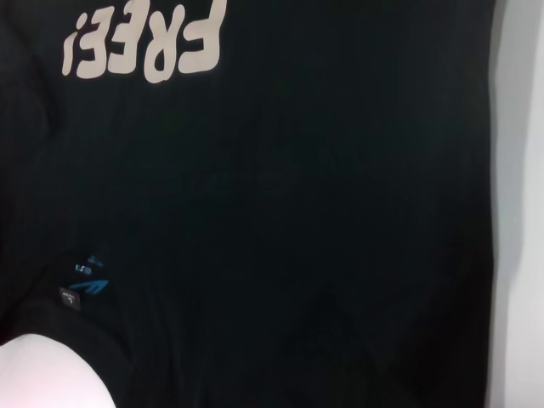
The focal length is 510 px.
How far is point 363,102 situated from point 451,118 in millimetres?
42

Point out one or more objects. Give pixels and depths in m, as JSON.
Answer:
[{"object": "shirt", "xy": [323, 213], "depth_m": 0.239}]

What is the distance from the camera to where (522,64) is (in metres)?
0.198

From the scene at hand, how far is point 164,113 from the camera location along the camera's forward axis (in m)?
0.323

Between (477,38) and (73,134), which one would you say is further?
(73,134)

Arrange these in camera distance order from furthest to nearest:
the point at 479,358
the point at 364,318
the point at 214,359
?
the point at 214,359, the point at 364,318, the point at 479,358

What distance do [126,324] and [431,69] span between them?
22.1cm

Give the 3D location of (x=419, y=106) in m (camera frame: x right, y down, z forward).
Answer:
(0.060, -0.042, 0.219)

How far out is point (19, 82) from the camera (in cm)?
44.2

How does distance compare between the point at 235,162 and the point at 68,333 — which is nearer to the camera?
the point at 235,162

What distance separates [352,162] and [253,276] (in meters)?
0.076

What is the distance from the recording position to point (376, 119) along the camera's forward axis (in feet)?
0.756

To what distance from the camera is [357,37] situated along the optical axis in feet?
0.799

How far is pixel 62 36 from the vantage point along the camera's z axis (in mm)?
417

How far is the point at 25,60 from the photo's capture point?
44.0 centimetres

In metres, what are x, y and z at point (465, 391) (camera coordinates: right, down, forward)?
(0.069, 0.068, 0.192)

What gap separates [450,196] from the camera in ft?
0.673

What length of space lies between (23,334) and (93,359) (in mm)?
89
